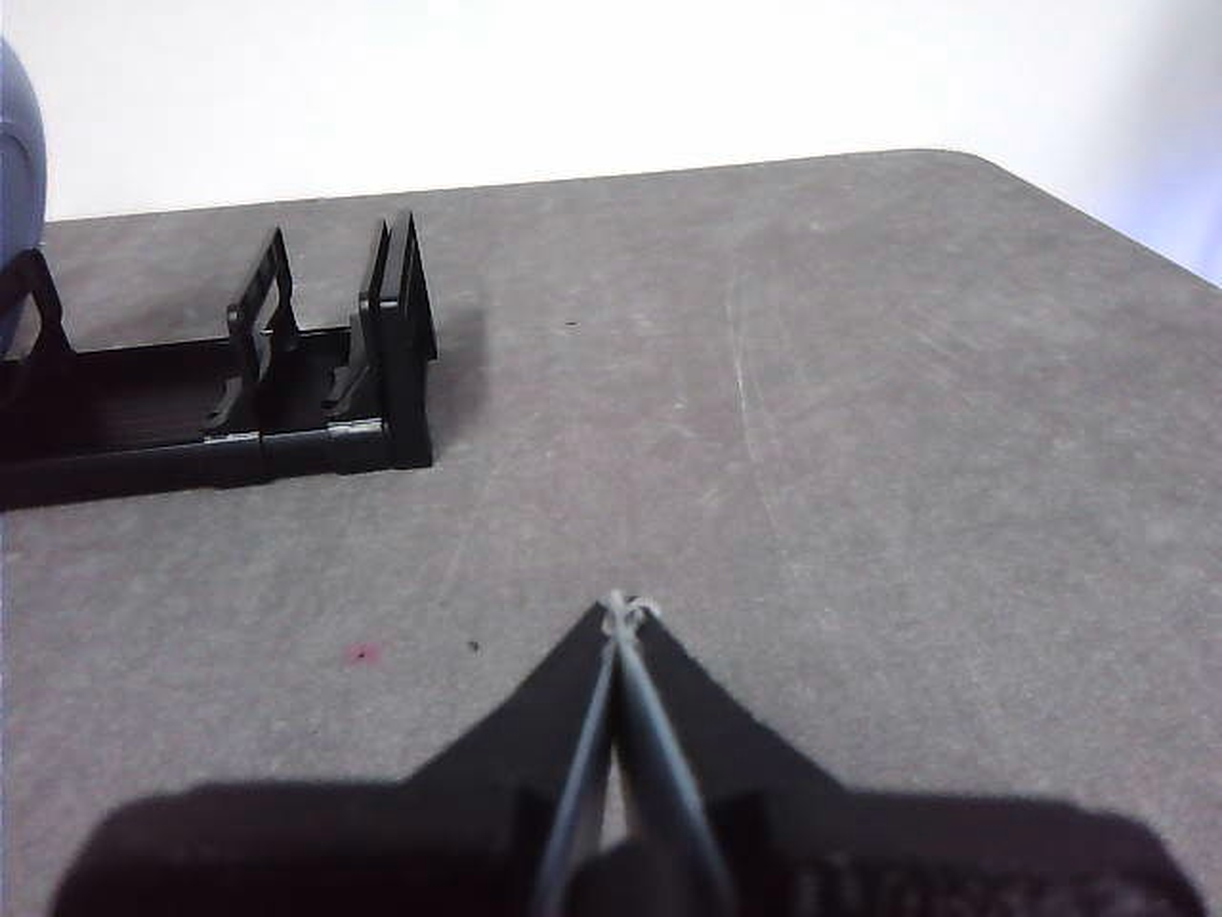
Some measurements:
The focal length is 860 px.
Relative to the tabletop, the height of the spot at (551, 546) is 0.0 inches.
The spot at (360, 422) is 0.8 inches above the tabletop.
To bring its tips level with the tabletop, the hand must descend 4.6 inches.
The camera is 8.4 inches above the tabletop.
